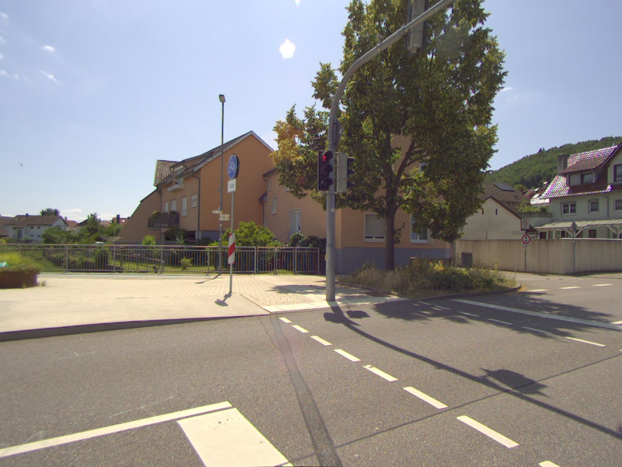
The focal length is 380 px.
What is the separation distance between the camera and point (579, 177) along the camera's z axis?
40747 millimetres

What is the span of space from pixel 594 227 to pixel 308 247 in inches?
1340

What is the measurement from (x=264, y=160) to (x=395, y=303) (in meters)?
24.5

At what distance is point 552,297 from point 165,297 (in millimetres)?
10139

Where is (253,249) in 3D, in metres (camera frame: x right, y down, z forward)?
(-2.83, 0.76, 18.79)

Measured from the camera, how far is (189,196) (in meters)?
31.3

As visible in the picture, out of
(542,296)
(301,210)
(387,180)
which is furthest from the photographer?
(301,210)

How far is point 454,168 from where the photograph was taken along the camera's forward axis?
41.6 feet

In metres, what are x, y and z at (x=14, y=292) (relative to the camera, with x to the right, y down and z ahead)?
(-6.48, 1.23, 8.19)

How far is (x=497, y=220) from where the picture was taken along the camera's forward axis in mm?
32959

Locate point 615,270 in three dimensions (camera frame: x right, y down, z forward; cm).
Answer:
(1774, 209, 2282)

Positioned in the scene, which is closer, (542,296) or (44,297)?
(44,297)

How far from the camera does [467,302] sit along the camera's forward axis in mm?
9078

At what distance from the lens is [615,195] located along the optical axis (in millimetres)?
37238

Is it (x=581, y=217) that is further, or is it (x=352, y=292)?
(x=581, y=217)

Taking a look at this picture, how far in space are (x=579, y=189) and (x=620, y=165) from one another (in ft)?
12.6

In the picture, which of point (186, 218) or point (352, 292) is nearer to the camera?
point (352, 292)

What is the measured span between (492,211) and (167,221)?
91.1 ft

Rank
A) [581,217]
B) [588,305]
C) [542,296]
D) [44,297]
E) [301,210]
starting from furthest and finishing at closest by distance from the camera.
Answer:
[581,217] → [301,210] → [542,296] → [588,305] → [44,297]

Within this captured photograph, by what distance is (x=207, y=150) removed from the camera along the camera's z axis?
3302 cm

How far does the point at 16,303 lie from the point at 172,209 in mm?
27034

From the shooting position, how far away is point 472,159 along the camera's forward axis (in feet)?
38.2

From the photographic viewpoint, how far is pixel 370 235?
2054 centimetres
